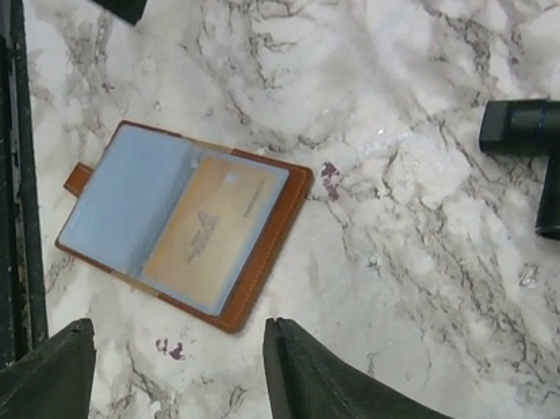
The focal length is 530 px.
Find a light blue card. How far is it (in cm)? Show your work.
Position in the image: (117, 198)
Opposite edges: (96, 261), (161, 134)
Size in pixels = sqrt((161 - 96)^2 + (261 - 134)^2) = 143 px
True size: about 9.5 cm
Distance from the camera = focal length * true size / size in pixels = 530 * 9.5 / 143 = 35.2 cm
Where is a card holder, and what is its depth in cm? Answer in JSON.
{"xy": [268, 258], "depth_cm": 29.5}
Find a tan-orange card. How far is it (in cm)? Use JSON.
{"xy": [204, 235], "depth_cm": 31.4}
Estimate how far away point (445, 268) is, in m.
0.257
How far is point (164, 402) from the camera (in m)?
0.304
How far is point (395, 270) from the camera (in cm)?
26.8
